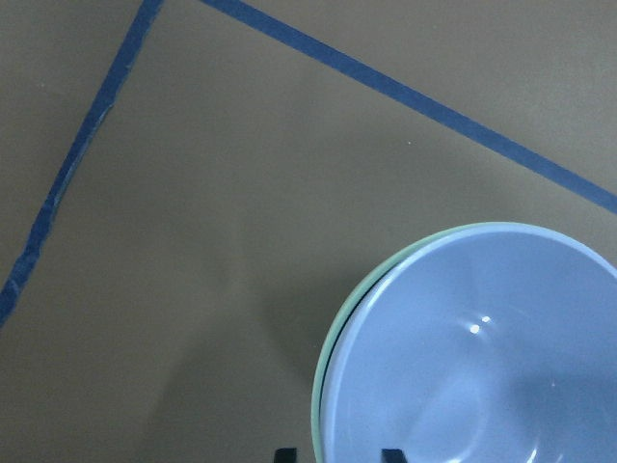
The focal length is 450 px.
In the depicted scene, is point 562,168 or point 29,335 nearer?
point 29,335

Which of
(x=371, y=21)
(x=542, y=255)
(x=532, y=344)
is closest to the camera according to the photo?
(x=542, y=255)

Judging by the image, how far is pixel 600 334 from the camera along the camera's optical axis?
0.195 metres

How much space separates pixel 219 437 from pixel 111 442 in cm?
5.5

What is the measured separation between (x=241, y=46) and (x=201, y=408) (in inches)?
7.53

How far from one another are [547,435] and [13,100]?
12.21 inches

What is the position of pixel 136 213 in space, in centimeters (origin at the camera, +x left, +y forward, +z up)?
(8.8, 23.0, 1.0)

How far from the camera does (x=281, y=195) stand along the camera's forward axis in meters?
0.237

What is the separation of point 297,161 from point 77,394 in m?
0.166

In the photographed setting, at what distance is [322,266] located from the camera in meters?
0.240

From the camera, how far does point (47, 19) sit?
225mm

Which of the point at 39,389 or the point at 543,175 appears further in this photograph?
the point at 543,175

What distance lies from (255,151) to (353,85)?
63 mm

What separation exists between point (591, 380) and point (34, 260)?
27.4 cm

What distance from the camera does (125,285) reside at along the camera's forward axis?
0.231 meters

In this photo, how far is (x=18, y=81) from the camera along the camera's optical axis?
224 mm

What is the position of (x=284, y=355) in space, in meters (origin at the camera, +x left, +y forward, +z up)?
(0.013, 0.241, -0.065)

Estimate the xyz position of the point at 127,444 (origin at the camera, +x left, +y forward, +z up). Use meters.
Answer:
(0.095, 0.234, -0.110)

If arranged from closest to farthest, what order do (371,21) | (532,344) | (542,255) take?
(542,255) → (532,344) → (371,21)

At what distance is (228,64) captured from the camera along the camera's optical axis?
23.3 cm

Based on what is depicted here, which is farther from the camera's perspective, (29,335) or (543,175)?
(543,175)

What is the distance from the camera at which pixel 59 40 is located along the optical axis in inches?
8.87

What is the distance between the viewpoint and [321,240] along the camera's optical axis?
239 millimetres
